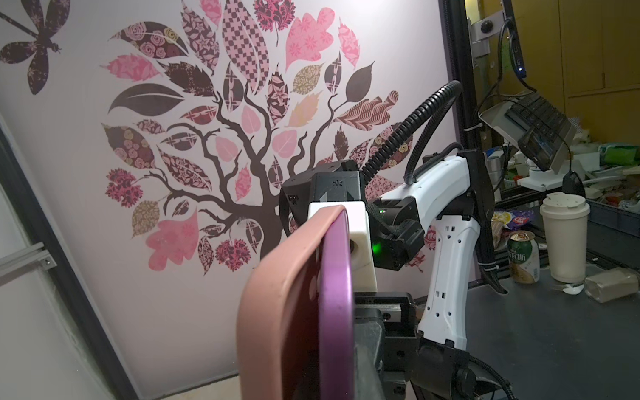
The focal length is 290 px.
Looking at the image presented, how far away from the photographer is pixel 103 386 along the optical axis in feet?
2.500

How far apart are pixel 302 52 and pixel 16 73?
0.615 metres

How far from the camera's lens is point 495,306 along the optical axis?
64.8cm

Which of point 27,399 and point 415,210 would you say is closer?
point 415,210

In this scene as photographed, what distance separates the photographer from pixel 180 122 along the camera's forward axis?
26.27 inches

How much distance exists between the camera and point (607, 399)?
0.410 metres

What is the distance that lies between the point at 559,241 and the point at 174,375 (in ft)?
3.367

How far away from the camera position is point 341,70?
2.126 feet

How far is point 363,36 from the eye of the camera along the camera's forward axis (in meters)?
0.635

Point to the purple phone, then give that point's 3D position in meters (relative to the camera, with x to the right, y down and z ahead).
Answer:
[336,315], at (0.004, 0.023, 0.061)

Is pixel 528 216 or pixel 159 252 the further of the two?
pixel 528 216

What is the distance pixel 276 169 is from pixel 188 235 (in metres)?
0.267

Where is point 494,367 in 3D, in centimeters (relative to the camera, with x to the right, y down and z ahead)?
(33.0, 29.5, 51.5)

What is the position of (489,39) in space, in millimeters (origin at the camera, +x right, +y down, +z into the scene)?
(368, -325, 603)

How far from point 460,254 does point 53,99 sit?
881 mm

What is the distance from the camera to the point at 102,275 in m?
0.738

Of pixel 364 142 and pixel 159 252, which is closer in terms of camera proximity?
pixel 364 142

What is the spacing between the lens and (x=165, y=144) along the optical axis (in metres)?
0.676
